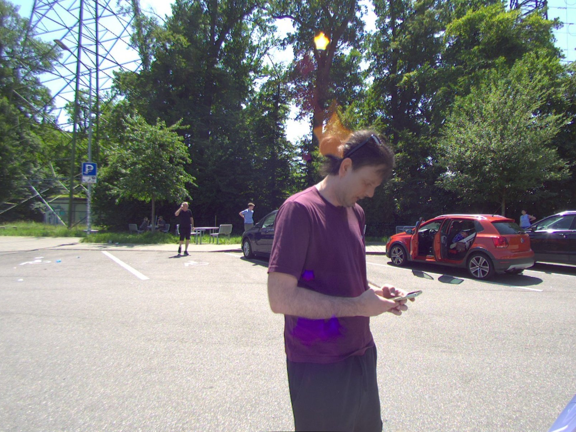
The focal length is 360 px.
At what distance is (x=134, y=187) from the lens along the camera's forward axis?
1899 cm

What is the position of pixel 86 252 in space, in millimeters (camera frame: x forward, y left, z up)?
(13132, 7152, -1260)

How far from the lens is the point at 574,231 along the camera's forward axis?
350 inches

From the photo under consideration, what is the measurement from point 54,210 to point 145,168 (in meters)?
26.9

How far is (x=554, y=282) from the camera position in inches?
297

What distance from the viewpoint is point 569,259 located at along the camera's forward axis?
8.94m

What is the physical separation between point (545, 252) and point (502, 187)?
932cm

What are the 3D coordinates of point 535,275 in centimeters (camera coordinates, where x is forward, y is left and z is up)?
(838, -600, -139)

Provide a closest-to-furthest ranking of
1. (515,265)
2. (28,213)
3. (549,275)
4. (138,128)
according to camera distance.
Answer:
1. (515,265)
2. (549,275)
3. (138,128)
4. (28,213)

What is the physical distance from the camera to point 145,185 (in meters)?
18.2

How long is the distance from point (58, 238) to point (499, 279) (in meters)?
19.9

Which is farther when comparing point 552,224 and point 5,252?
point 5,252

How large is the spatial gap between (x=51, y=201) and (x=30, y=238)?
2380 centimetres

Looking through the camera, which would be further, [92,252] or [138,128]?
[138,128]

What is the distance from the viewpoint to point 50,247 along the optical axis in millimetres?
14817

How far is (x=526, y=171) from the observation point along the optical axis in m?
14.9

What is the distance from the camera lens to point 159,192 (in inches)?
694

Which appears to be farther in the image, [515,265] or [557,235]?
[557,235]

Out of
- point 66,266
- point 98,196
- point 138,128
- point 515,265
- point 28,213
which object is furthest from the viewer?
point 28,213

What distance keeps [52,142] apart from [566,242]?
2559 inches

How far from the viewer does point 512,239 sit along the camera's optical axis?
7780 millimetres

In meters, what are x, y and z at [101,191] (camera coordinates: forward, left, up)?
(30.56, 15.48, 2.00)

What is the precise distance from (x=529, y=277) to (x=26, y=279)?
1130cm
